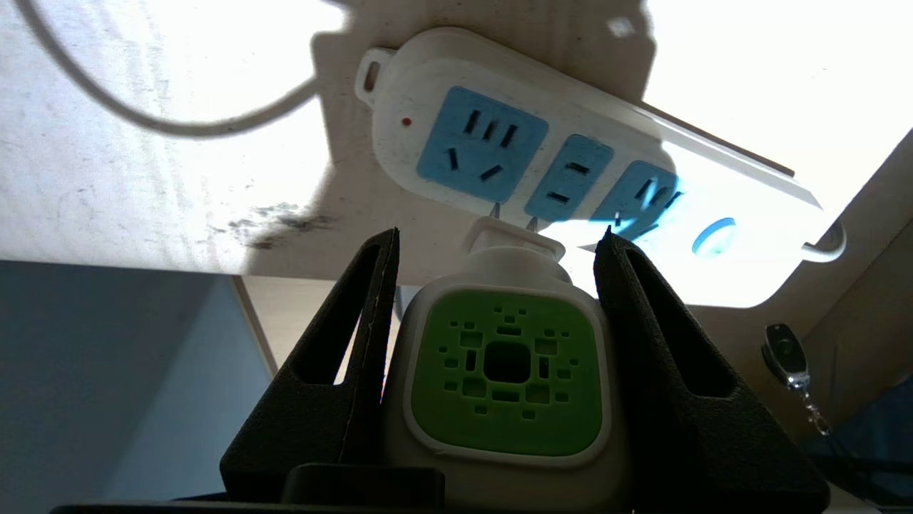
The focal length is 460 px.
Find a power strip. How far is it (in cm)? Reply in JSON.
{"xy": [499, 133], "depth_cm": 15.4}
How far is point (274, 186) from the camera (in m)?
0.197
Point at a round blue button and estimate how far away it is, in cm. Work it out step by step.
Pixel: (715, 240)
Edges: (699, 256), (734, 221)
Size in pixels = sqrt((734 - 699)^2 + (256 - 221)^2) = 49 px
Real size: about 1.9 cm
Distance from the camera = focal length * real size / size in pixels = 460 * 1.9 / 49 = 17.8 cm
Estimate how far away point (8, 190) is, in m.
0.194
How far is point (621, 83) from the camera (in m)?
0.172
